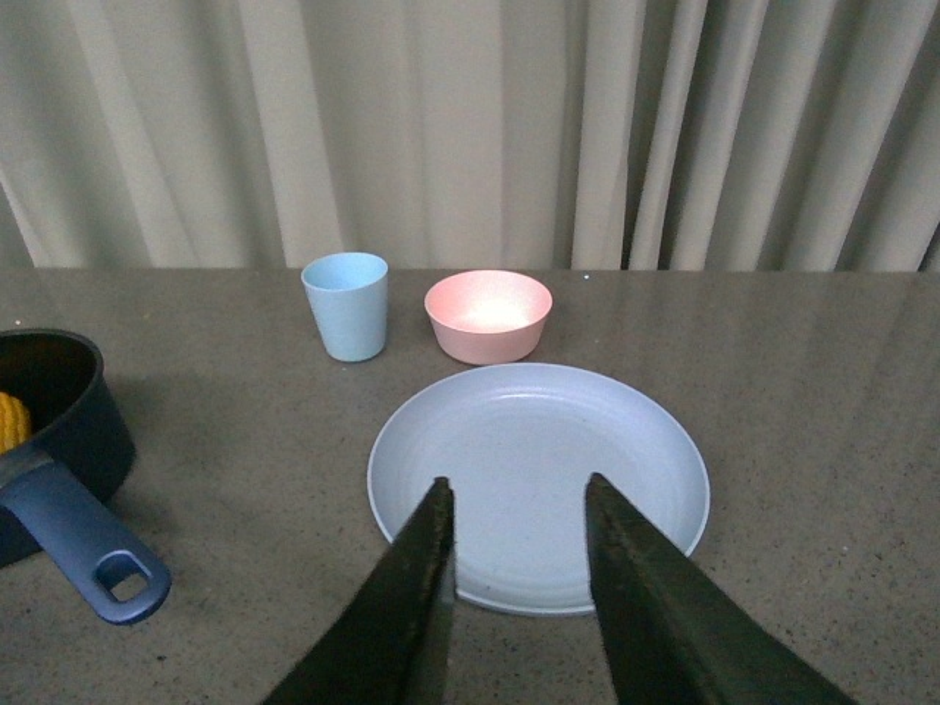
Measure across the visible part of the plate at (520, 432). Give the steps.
Physical size ≈ 22.0 cm
Edges: (367, 489), (708, 489)
Apparent size = 708 − 367 = 341 px
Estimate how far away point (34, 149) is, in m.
0.67
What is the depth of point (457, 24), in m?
0.57
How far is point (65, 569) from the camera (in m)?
0.27
